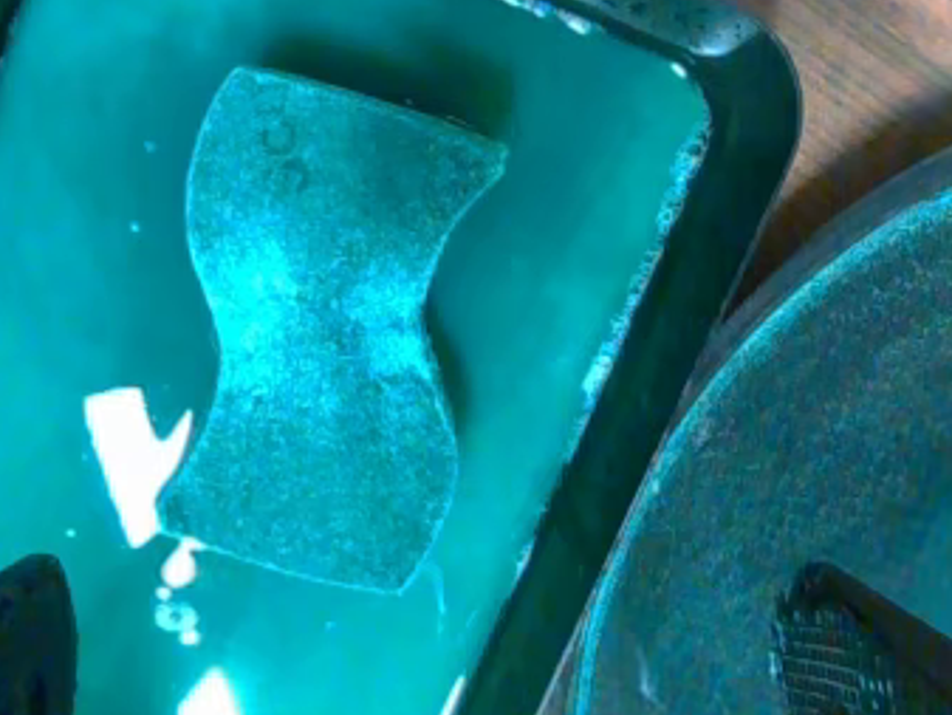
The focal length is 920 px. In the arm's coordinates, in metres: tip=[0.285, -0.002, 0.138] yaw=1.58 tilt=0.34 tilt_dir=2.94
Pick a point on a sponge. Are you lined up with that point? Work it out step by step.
Sponge: pixel (323, 340)
Going straight down, the gripper lands at: (384, 361)
Offset right in the picture ≈ -0.015 m
Offset up in the picture ≈ 0.005 m
Picture right, in the arm's axes = (cos(yaw), sin(yaw)) = (cos(1.58), sin(1.58)) = (-0.009, 1.000)
Picture up, in the arm's axes = (-sin(yaw), cos(yaw)) = (-1.000, -0.009)
Move = offset right × picture right + offset up × picture up = -0.015 × (-0.009, 1.000) + 0.005 × (-1.000, -0.009) = (-0.005, -0.015) m
New position = tip + move = (0.285, -0.002) + (-0.005, -0.015) = (0.280, -0.017) m
Length of the move = √((-0.005)² + (-0.015)²) = 0.016 m
Lined up (within 0.02 m)? 0.016 < 0.02, so yes
